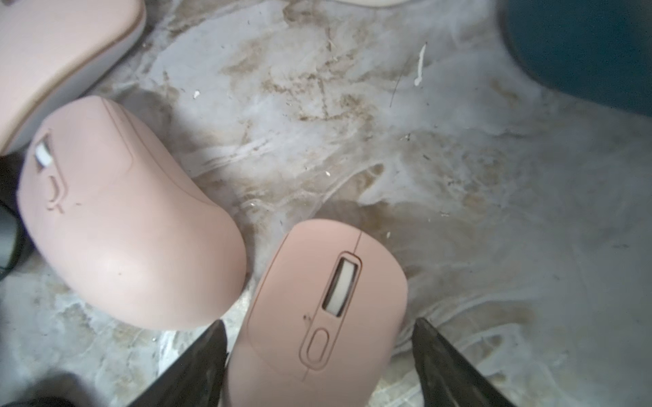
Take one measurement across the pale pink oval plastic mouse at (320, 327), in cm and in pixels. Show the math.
Real size: about 5.5 cm
Edge pixels: (252, 301), (390, 354)
Size in the image = sqrt((390 - 252)^2 + (354 - 301)^2) = 148 px
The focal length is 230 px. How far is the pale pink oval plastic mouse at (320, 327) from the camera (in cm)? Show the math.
Distance from the camera = focal length * real size / size in the image = 230 * 5.5 / 148 = 8.5 cm
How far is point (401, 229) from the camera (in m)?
0.110
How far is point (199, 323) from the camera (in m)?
0.104
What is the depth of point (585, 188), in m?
0.105
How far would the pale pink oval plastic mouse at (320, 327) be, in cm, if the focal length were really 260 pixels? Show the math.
Distance from the camera = focal length * real size / size in the image = 260 * 5.5 / 148 = 9.7 cm
